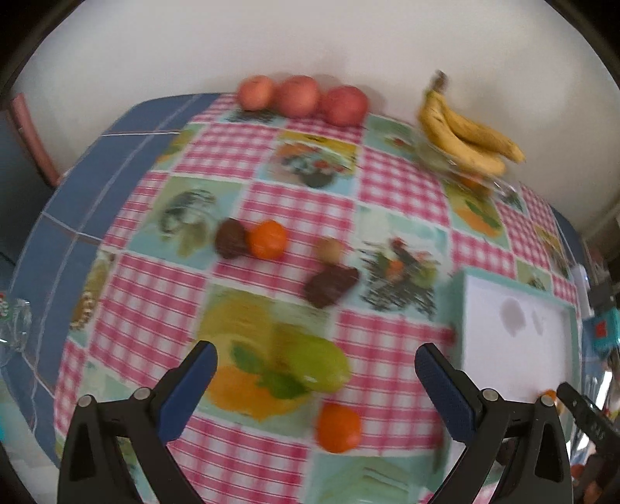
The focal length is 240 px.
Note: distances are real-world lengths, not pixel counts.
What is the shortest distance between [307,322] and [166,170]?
0.273 m

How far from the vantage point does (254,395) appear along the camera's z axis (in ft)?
0.555

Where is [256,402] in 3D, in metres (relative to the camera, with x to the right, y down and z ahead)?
(-0.046, 0.104, 0.167)

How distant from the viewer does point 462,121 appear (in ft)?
0.796

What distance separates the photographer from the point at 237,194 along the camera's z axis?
0.247m

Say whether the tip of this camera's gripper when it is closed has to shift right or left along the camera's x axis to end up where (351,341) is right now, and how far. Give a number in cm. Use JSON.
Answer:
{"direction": "right", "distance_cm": 3.2}

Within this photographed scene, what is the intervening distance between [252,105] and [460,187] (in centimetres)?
35.9

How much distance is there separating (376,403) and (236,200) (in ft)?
0.801

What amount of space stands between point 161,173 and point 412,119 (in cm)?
43.8

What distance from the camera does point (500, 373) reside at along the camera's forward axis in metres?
0.188

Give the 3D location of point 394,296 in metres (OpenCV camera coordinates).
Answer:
(0.076, 0.023, 0.217)

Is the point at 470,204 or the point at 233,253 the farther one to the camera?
the point at 470,204

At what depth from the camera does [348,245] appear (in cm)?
23.4

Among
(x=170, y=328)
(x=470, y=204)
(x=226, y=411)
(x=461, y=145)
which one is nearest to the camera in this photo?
(x=226, y=411)

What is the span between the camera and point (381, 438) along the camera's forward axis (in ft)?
0.530

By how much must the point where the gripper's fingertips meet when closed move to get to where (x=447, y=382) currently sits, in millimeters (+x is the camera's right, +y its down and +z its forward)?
(51, 7, -57)

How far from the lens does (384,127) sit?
0.346 m

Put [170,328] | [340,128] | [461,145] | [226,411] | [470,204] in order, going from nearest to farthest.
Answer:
[226,411] < [170,328] < [461,145] < [470,204] < [340,128]

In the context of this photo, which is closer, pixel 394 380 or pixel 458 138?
pixel 394 380

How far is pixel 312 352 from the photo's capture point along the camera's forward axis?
159mm

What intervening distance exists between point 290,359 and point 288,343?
0.092ft

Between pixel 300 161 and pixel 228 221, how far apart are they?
131mm

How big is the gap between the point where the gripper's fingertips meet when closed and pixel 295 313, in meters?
0.073

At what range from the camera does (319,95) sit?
0.301 meters

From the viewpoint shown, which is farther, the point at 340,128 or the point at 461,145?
the point at 340,128

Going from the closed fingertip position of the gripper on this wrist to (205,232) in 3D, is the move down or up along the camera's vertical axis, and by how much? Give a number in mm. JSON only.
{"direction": "up", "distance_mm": 76}

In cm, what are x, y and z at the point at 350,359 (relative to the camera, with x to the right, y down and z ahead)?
(3.0, 7.3, 18.9)
